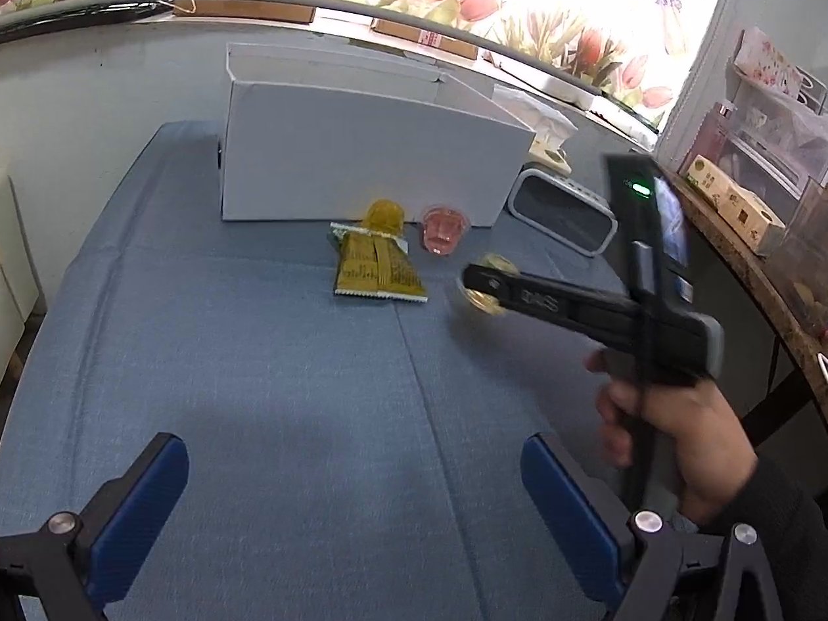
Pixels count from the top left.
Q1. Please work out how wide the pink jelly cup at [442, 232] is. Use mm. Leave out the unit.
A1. 40

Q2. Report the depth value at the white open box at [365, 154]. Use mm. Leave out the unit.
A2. 312

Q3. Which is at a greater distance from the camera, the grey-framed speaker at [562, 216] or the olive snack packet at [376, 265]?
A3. grey-framed speaker

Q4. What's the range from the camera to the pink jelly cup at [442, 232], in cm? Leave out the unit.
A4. 34.9

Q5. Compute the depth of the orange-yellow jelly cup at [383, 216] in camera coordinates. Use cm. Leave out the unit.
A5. 34.0

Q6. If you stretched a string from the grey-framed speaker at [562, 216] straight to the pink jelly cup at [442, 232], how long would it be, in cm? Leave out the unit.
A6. 19.7

